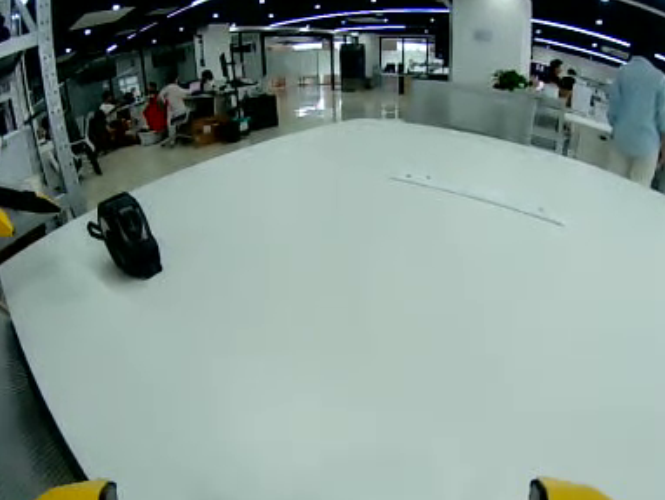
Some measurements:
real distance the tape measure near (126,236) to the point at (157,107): 17.1ft.
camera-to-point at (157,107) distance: 15.0ft.
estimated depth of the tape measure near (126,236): 1.2ft.
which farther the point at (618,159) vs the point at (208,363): The point at (618,159).
